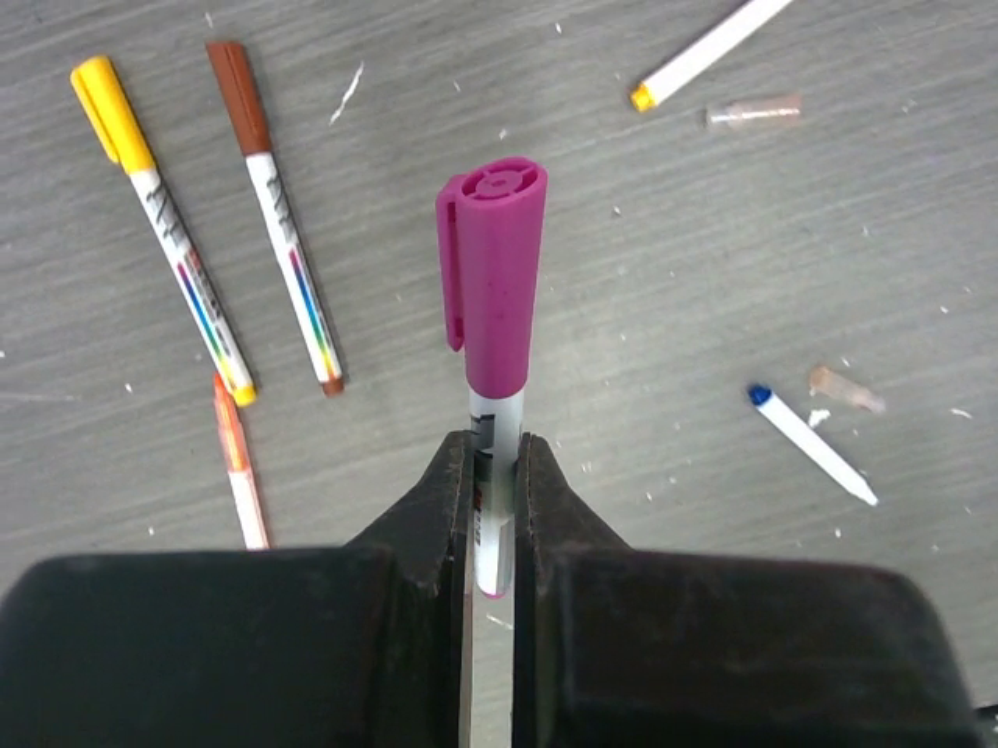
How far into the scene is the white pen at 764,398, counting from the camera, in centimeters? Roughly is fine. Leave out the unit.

26

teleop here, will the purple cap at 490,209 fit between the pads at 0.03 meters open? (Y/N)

Y

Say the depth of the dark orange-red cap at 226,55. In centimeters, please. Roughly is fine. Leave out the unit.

22

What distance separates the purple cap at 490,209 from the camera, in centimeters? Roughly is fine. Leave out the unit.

8

